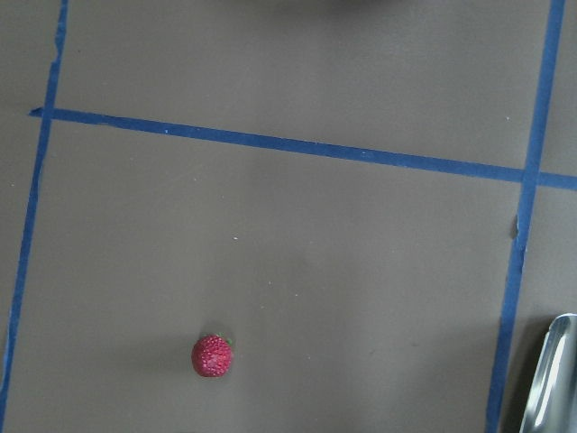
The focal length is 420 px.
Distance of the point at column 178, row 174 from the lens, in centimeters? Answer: 34.8 centimeters, roughly.
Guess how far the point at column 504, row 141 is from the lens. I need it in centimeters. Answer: Its depth is about 31.0 centimeters.
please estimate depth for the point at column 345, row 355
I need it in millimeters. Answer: Maybe 324 millimeters.
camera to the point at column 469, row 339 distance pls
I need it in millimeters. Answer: The point at column 469, row 339 sits about 311 millimeters away.
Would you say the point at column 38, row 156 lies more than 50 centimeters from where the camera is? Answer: No.
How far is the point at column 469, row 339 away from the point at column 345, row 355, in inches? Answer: ~3.7 inches
